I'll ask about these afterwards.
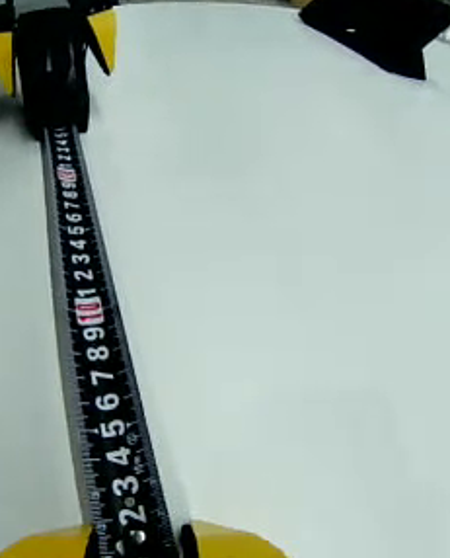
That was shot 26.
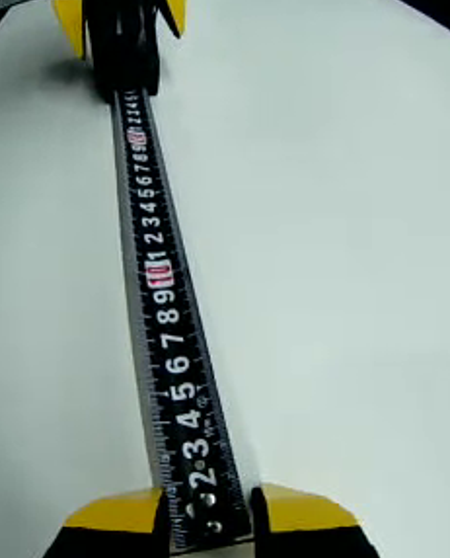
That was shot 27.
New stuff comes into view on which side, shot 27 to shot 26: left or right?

right

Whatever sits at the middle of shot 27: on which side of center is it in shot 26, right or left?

left

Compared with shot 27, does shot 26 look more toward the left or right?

right

